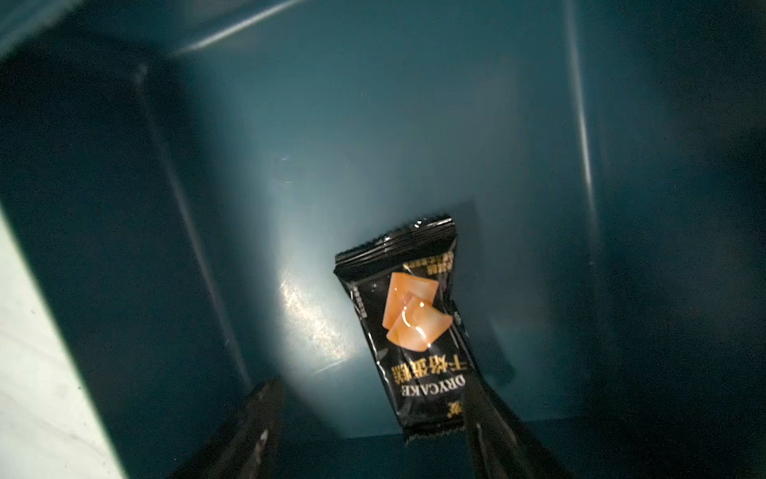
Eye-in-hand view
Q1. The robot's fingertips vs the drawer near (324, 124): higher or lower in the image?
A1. lower

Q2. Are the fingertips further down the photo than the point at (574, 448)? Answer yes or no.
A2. no

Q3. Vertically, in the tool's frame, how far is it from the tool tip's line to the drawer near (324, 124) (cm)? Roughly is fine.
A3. 8 up

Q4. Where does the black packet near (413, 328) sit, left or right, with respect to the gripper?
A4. right

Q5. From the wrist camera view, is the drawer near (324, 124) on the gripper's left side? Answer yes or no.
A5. yes

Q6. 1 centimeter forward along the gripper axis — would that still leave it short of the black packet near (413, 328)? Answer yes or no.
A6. yes

